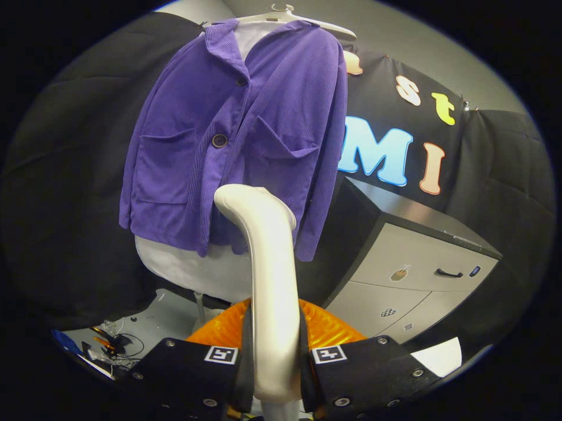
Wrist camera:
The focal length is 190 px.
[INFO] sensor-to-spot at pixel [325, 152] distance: 30 centimetres.
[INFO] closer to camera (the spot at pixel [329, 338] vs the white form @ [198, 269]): The spot at pixel [329, 338].
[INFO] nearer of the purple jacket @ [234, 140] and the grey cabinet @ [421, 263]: The purple jacket.
